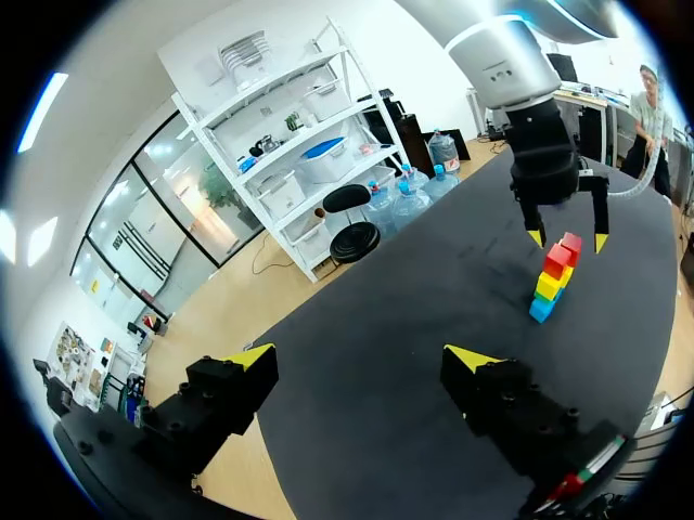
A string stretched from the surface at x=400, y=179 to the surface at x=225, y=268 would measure 2.7 m.
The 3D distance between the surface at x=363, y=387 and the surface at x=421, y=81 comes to 2.6 m.
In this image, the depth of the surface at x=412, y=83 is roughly 1.7 m.
